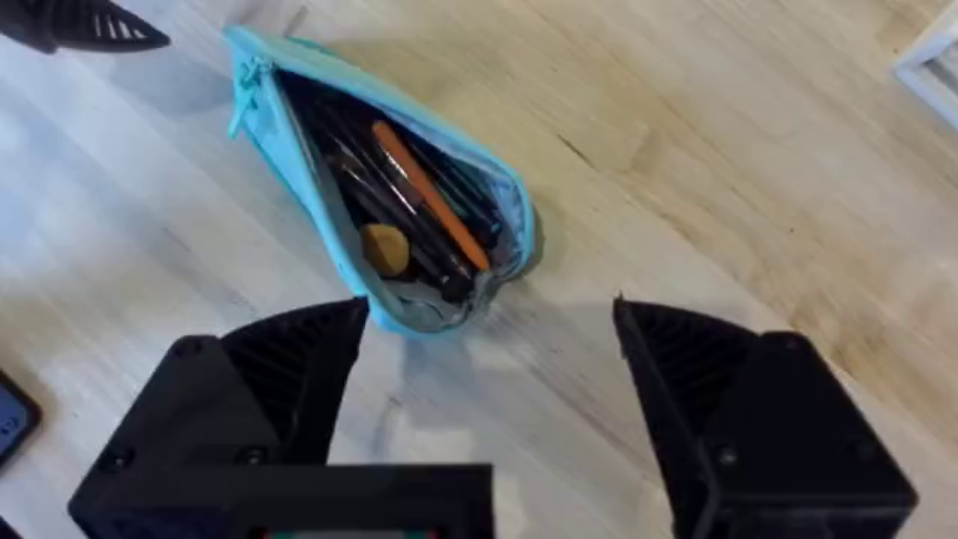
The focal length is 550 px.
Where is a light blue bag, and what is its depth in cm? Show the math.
Position in the image: (410, 312)
Edge pixels: (280, 37), (487, 299)
Span in pixels = sqrt((487 - 280)^2 + (299 - 37)^2) = 334 px
True span: about 19.2 cm
Distance from the camera = focal length * true span / span in pixels = 550 * 19.2 / 334 = 31.6 cm
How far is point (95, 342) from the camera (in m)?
0.384
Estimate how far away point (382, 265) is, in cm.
35.0
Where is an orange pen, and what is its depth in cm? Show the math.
Position in the image: (386, 136)
Edge pixels: (374, 122), (488, 269)
Span in pixels = sqrt((488 - 374)^2 + (269 - 122)^2) = 186 px
True span: about 11.4 cm
Distance from the camera = focal length * true span / span in pixels = 550 * 11.4 / 186 = 33.7 cm
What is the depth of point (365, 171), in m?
0.346
